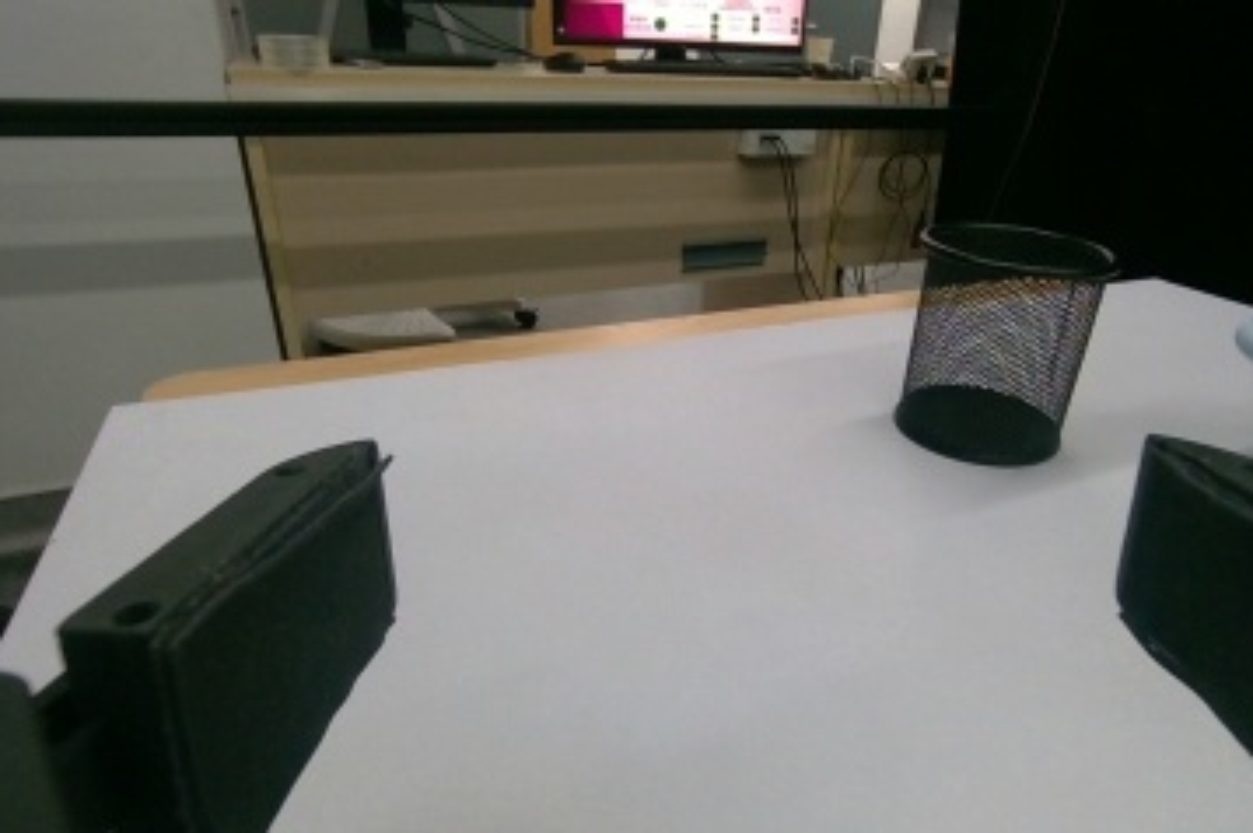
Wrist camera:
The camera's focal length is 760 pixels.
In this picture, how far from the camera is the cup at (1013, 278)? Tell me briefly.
The distance between the lens and the cup at (1013, 278) is 32.4 centimeters.
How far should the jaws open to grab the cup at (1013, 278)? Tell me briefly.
A gripper closing on the cup at (1013, 278) needs an opening of about 7.4 centimeters.
